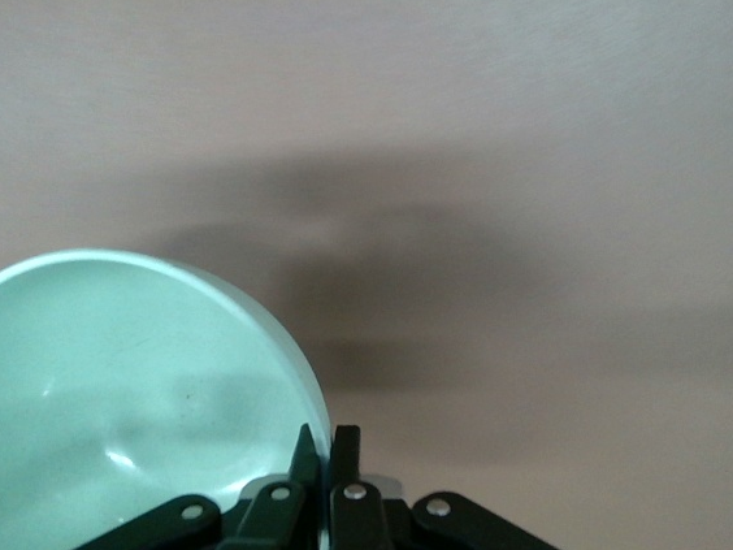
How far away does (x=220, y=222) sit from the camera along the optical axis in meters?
0.245

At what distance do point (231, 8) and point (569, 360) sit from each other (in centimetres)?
21.9

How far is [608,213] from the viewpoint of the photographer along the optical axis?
21.3 cm

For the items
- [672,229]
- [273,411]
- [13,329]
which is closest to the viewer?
[13,329]

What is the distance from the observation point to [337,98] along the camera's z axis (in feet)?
0.712

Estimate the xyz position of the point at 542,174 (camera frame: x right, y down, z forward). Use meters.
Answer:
(0.075, -0.043, 0.213)

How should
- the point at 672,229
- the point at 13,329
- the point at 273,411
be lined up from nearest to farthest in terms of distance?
the point at 13,329
the point at 273,411
the point at 672,229

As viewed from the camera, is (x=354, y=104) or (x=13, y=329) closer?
(x=13, y=329)

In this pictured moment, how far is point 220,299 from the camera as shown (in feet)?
0.452

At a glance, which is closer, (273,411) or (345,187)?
(273,411)

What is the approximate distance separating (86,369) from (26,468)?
0.036 m

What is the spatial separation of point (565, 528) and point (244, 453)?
0.182 metres

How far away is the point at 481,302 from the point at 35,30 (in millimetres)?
244

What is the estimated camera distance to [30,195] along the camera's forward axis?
259mm

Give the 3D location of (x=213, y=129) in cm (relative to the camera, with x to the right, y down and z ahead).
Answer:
(-7.1, -6.8, 23.1)

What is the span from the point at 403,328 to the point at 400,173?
75 millimetres

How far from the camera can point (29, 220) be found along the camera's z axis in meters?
0.264

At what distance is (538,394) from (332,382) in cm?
10.3

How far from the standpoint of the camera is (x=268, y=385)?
0.180 meters

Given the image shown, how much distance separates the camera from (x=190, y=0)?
215mm

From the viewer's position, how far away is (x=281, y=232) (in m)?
0.241

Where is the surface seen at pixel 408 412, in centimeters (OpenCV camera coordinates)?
(2.2, 7.1, 26.0)
